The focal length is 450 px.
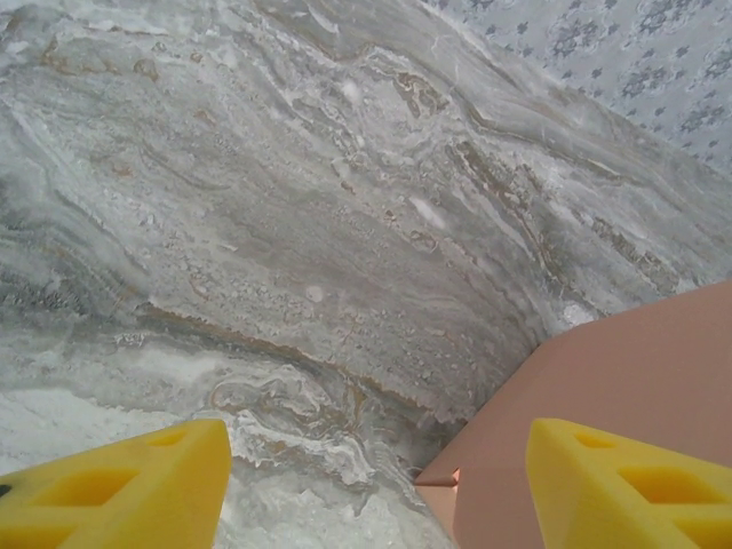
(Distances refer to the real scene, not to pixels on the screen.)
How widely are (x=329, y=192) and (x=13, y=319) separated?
0.586 ft

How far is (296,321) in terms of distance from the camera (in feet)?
0.81

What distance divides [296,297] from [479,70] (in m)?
0.32

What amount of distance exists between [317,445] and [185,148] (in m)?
0.18

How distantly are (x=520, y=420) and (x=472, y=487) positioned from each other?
45 millimetres

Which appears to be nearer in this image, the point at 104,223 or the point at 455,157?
the point at 104,223

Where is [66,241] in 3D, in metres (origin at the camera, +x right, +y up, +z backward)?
(-0.144, 0.016, -0.209)

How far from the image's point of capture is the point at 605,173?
0.47 m

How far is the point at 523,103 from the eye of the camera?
452 millimetres

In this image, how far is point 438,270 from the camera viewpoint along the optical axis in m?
0.31

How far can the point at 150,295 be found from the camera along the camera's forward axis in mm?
217

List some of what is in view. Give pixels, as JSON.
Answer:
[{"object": "box", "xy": [618, 366]}]

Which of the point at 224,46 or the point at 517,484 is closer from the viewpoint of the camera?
the point at 517,484

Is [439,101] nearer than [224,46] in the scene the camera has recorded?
No

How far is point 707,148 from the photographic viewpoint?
626 millimetres

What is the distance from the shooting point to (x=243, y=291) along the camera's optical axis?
0.24 m

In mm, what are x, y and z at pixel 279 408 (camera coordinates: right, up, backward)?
(-46, -67, -224)

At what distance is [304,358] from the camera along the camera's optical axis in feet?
0.79
